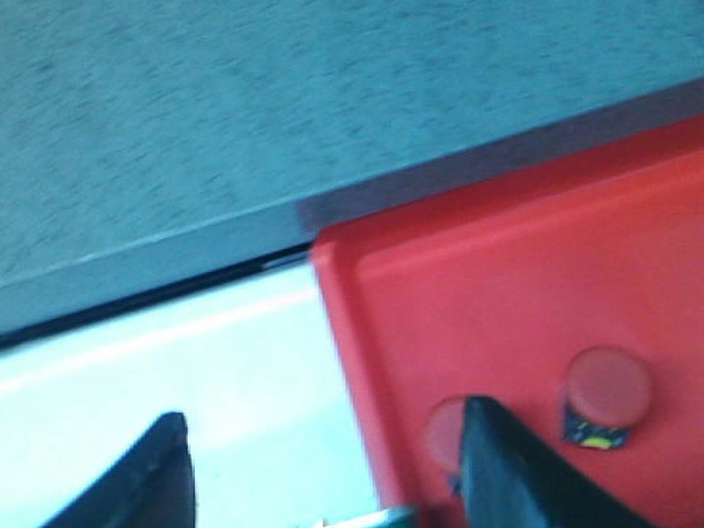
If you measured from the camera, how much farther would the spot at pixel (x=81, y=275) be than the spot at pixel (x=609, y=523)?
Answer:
About 0.302 metres.
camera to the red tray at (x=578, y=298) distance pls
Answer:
0.418 metres.
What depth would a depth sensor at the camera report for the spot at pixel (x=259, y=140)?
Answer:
0.383 metres.
